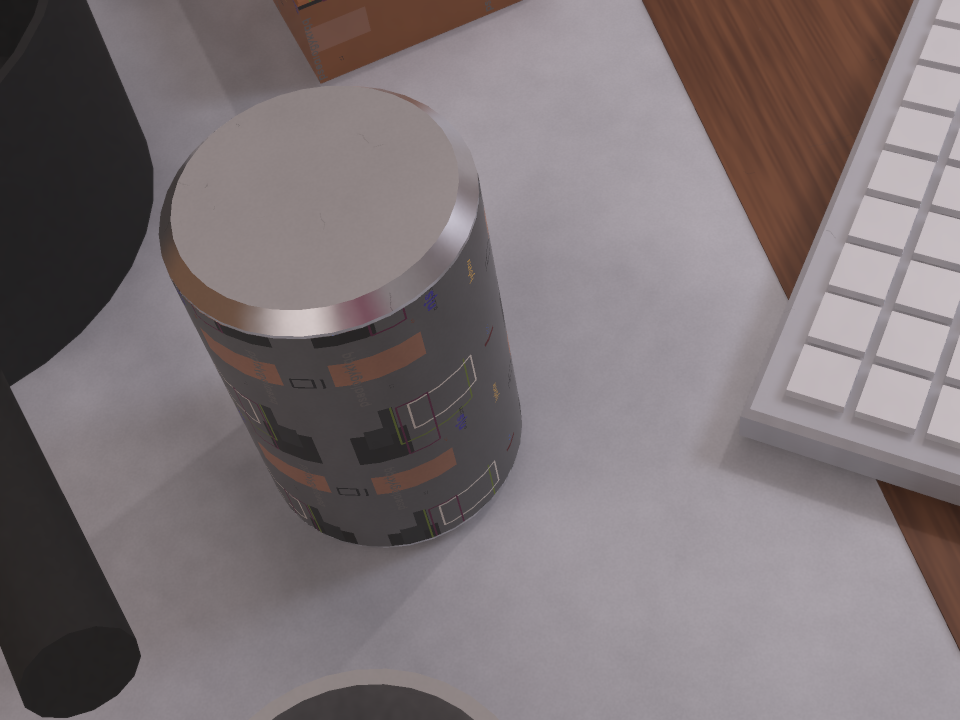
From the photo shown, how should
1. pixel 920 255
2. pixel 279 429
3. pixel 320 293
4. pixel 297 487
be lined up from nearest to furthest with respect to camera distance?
pixel 320 293 < pixel 279 429 < pixel 297 487 < pixel 920 255

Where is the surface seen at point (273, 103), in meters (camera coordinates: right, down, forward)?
(-0.049, -0.061, 0.323)

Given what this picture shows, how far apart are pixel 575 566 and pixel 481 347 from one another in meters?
0.07

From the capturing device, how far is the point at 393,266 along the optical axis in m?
0.29

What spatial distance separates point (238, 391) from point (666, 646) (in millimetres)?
128

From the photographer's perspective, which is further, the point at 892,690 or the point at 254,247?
the point at 892,690

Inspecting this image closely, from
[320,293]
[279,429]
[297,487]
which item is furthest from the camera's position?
[297,487]

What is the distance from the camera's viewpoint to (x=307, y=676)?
35.9cm

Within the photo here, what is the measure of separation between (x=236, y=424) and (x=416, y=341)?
0.12 meters

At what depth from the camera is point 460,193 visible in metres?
0.30

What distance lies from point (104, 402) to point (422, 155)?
160 millimetres

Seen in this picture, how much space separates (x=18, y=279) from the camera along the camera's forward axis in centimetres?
39.9

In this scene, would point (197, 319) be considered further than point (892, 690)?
No

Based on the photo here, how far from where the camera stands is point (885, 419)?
360 mm

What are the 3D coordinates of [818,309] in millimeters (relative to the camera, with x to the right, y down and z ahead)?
(95, -14, 382)

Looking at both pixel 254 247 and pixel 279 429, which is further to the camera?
pixel 279 429

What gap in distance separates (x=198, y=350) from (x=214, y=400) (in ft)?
0.07

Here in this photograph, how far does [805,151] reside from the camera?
0.44 meters

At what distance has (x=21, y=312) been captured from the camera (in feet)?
1.34

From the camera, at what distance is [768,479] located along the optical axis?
14.75 inches

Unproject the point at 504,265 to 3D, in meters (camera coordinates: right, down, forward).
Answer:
(0.008, -0.030, 0.427)

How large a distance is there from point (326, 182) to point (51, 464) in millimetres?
154

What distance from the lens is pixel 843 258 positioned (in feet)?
1.28
